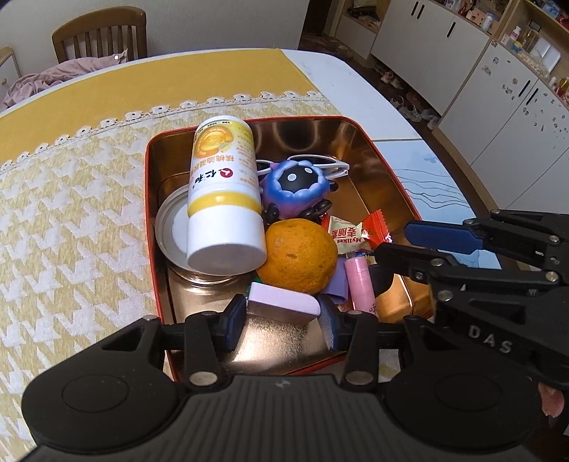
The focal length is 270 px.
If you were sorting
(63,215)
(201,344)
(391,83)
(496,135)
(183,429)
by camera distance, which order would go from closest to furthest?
(183,429) < (201,344) < (63,215) < (496,135) < (391,83)

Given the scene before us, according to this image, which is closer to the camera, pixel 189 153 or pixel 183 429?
pixel 183 429

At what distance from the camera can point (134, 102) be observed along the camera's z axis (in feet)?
0.91

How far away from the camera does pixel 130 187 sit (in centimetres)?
22.1

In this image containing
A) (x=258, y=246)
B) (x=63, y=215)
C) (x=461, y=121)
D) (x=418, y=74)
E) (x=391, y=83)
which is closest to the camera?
(x=258, y=246)

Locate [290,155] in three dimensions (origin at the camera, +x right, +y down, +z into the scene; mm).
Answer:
(8, -79, 250)

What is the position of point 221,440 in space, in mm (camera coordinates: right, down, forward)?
(-12, 40, 41)

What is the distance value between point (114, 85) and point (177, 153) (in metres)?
0.25

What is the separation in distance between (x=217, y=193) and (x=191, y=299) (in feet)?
0.28

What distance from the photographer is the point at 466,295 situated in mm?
89

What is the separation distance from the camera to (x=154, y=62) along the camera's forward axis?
334mm

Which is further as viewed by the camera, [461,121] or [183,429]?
[461,121]

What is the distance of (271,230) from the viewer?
0.541 ft

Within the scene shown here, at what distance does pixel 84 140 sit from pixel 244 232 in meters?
0.27

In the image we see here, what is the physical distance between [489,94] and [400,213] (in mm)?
1809

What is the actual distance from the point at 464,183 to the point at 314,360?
74.65 inches

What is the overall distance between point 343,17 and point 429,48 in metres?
1.19

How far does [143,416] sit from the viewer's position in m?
0.04

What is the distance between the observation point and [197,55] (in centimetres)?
35.6

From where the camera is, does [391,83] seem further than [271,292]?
Yes

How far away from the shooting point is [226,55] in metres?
0.37

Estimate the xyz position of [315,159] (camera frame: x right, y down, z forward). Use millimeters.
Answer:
(31, -72, 239)

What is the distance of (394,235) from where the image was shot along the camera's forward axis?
0.703 ft
